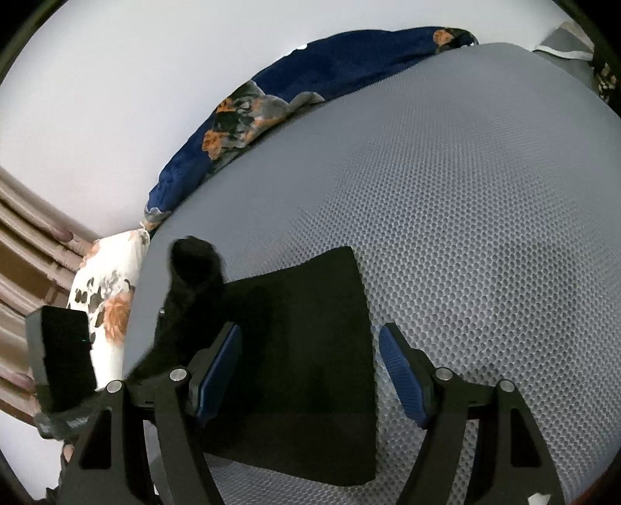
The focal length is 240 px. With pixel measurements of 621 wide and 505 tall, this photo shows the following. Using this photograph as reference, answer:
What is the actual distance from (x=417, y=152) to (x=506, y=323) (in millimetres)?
202

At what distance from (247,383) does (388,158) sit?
0.967 feet

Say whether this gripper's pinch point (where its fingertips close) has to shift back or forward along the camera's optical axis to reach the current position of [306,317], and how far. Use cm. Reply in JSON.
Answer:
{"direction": "forward", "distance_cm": 8.9}

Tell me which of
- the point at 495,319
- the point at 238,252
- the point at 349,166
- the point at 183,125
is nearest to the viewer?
the point at 495,319

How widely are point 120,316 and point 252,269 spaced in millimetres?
569

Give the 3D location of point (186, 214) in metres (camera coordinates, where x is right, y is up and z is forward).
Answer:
(-0.312, 0.126, 0.542)

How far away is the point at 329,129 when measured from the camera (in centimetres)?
34.3

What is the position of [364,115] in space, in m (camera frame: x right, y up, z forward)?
(0.085, 0.228, 0.312)

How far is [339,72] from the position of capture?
1.104ft

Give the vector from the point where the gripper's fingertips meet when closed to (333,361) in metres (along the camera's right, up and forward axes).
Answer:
(0.019, -0.043, 0.055)

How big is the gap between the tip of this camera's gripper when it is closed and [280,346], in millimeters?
103

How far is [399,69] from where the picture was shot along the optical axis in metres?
0.313

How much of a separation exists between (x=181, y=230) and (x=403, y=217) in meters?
0.506

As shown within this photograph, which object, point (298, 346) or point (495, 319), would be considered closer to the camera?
point (495, 319)

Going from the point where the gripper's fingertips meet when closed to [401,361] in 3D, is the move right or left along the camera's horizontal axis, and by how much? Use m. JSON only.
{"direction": "right", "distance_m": 0.035}

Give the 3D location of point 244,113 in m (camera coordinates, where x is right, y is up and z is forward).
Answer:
(-0.135, 0.316, 0.417)

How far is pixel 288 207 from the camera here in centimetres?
31.6

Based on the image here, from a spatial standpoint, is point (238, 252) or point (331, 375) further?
point (238, 252)

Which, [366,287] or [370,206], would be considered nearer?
[366,287]

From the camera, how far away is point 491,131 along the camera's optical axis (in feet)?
0.602

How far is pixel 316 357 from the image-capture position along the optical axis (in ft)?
0.639

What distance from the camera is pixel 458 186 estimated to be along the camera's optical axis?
18.9 cm

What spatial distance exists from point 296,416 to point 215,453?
128 mm

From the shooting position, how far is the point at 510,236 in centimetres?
14.4

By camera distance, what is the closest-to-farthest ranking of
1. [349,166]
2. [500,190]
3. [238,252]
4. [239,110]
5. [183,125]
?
[500,190]
[349,166]
[238,252]
[239,110]
[183,125]

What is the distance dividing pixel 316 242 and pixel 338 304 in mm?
82

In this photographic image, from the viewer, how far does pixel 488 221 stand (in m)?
0.161
